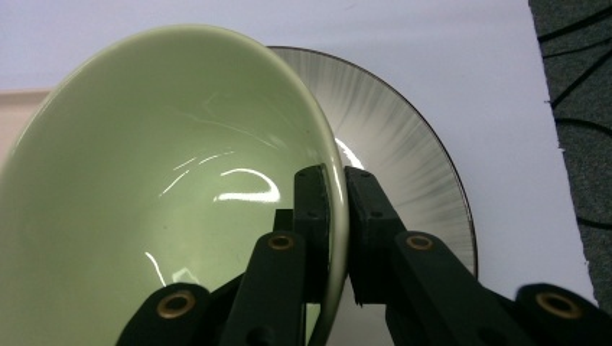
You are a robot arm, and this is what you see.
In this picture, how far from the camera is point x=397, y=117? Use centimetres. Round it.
13 cm

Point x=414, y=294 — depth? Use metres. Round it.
0.06 m

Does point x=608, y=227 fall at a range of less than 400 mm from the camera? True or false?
false

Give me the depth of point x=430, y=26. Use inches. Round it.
7 in

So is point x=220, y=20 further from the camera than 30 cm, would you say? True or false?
false

